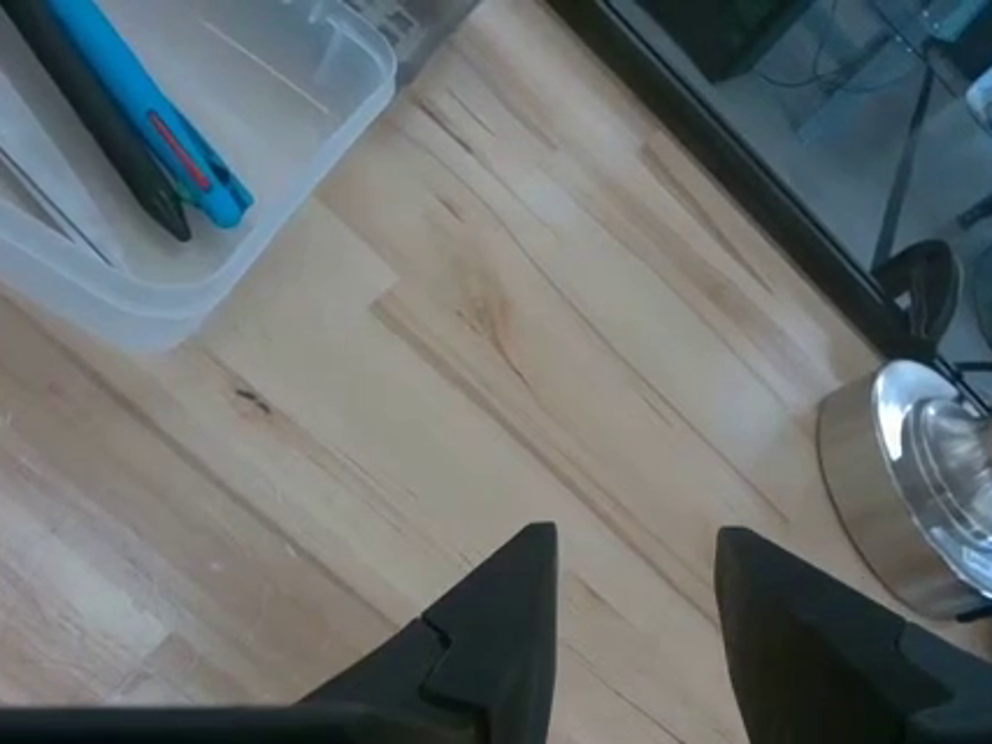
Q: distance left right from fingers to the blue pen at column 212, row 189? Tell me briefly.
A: Something like 4 inches to the left.
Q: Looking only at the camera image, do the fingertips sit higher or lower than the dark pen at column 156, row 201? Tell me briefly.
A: The fingertips are lower in the camera image.
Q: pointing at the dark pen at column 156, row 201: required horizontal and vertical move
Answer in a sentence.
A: Jog 5 inches to the left and 2 inches up.
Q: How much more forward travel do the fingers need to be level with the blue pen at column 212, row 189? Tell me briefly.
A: 5 inches along the approach axis.
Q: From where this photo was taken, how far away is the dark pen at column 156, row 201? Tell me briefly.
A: Approximately 8 inches.
